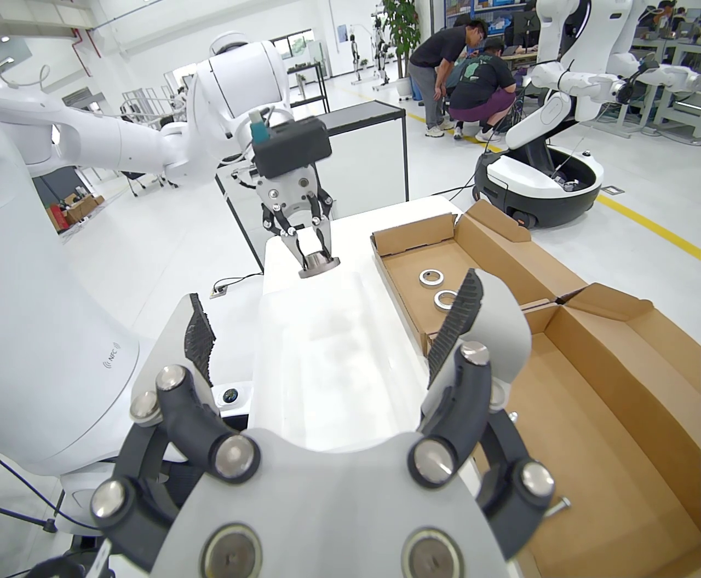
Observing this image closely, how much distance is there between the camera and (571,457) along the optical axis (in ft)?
0.970

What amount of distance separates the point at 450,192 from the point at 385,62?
4629 mm

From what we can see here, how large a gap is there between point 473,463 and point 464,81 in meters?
3.579

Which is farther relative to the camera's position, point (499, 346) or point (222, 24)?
point (222, 24)

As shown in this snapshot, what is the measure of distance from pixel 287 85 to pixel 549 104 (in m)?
1.720

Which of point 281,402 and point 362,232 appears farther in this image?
point 362,232

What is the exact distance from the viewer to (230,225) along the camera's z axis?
2.545m

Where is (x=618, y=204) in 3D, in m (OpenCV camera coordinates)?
(1.927, -0.499, 1.641)

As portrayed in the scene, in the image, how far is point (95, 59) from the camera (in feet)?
15.726

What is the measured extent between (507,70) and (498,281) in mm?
3623

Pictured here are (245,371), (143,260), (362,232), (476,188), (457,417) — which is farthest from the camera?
(143,260)

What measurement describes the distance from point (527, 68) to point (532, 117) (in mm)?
2424

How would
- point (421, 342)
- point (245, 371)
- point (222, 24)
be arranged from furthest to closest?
point (222, 24) → point (245, 371) → point (421, 342)

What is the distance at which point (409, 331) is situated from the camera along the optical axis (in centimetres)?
48.5

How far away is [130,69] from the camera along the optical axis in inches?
197.48

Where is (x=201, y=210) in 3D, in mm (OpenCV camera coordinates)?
(-1561, -769, 3028)

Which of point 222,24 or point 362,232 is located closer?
point 362,232

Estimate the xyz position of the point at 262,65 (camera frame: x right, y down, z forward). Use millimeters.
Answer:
(-88, -251, 305)

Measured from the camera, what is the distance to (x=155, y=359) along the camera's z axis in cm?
8.3

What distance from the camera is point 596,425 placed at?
313mm

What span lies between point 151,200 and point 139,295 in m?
2.506

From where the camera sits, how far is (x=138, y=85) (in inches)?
203.93

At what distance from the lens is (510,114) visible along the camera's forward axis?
2.943 m
